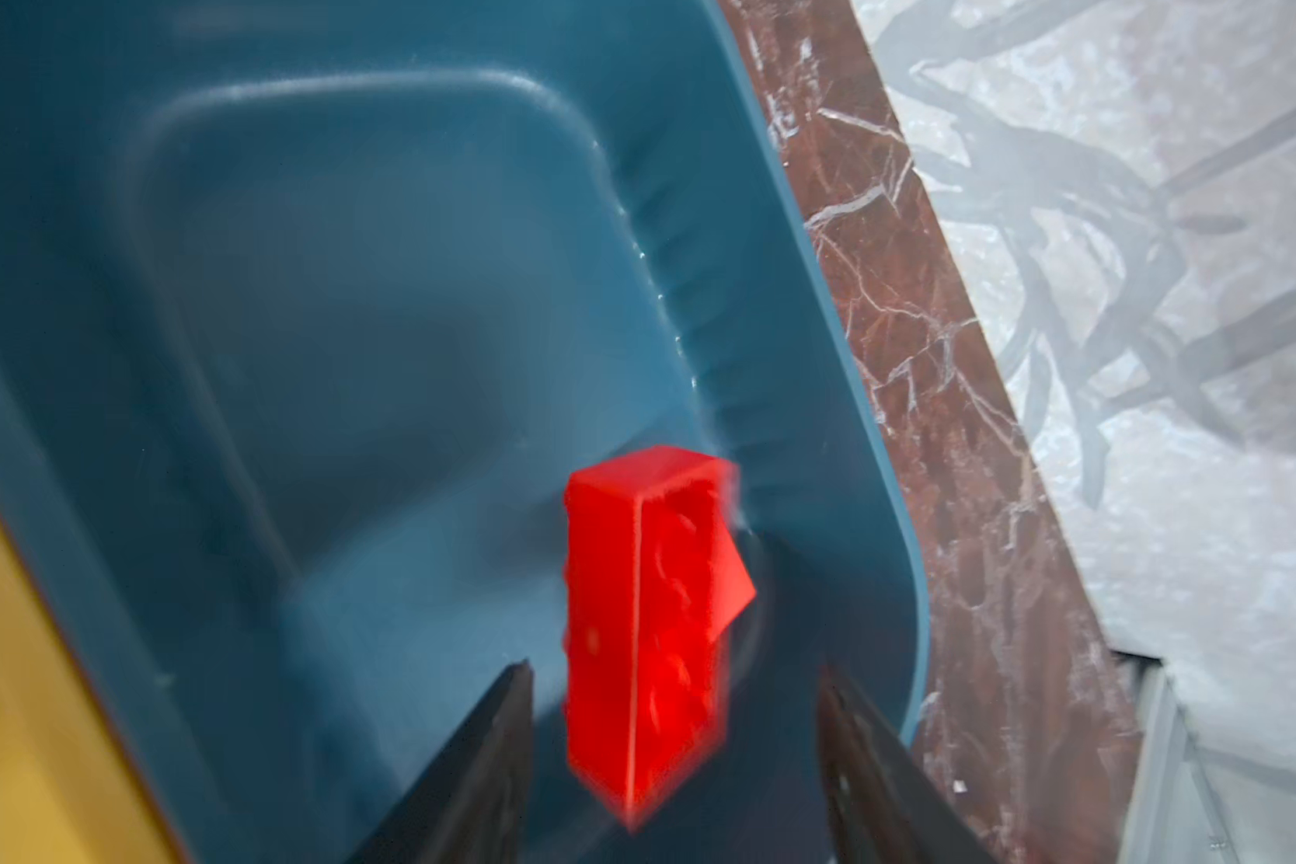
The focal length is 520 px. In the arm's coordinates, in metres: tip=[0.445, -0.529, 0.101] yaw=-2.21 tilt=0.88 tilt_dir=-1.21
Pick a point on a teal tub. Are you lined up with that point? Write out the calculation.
Teal tub: pixel (381, 318)
Going straight down, the gripper lands at: (528, 635)
Offset right in the image ~ -0.047 m
Offset up in the image ~ 0.082 m
Image right, in the arm's axes = (cos(yaw), sin(yaw)) = (cos(-2.21), sin(-2.21)) = (-0.597, -0.803)
Image up, in the arm's axes = (-sin(yaw), cos(yaw)) = (0.803, -0.597)
Move = offset right * image right + offset up * image up = -0.047 * (-0.597, -0.803) + 0.082 * (0.803, -0.597) = (0.094, -0.011) m
New position = tip + move = (0.445, -0.529) + (0.094, -0.011) = (0.539, -0.540) m
Distance to move = sqrt(0.094**2 + (-0.011)**2) = 0.095 m
Lined up (within 0.02 m)? 0.095 >= 0.02, so no
